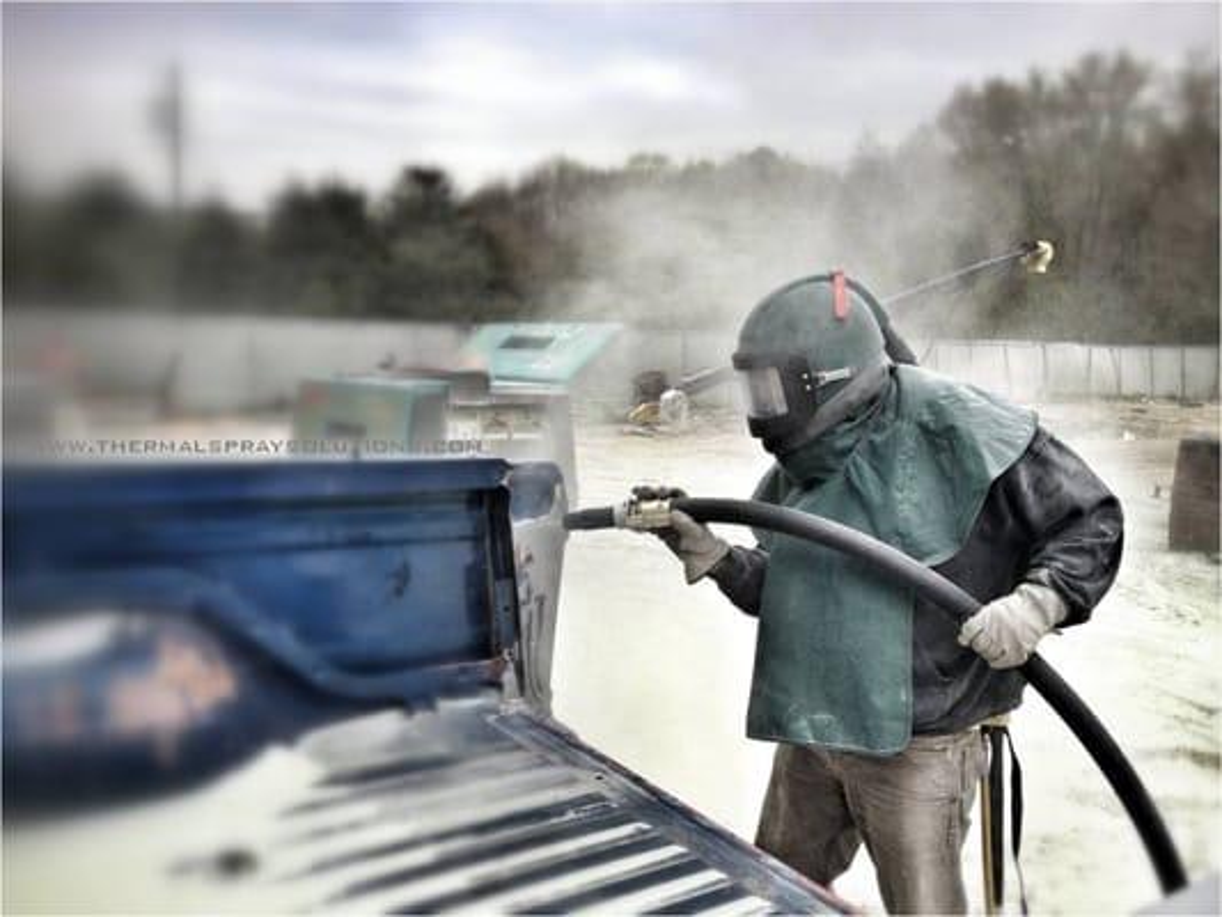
Q1. Estimate the distance from the camera to the dark face shield located at column 782, row 395. Roughly is fine.
A1. 2.9 metres

Q2. Work out how far the glove located at column 1014, row 624 is from the worker located at column 870, row 631. Roughly is fine.
A2. 0.3 metres

Q3. Compare the surface at column 225, row 273 with the worker: which one is closer to the camera?
A3. The surface at column 225, row 273

Q4. Would you say the surface at column 12, row 310 or the glove located at column 1014, row 624 is farther from the camera?
A4. The glove located at column 1014, row 624

Q5. how far is the dark face shield located at column 782, row 395 from the blast nozzle located at column 622, row 516 in real life
Roughly is fine.
A5. 0.4 metres

Q6. Give the depth of the blast nozzle located at column 622, row 516 relative to the camera. Roughly is fine.
A6. 3.0 metres

Q7. How far away from the viewer does the sandblasting helmet sit? Roughly is fine.
A7. 2.8 metres

Q8. How far from the camera would you say the surface at column 533, row 737 is? Roughly is fine.
A8. 3.0 metres

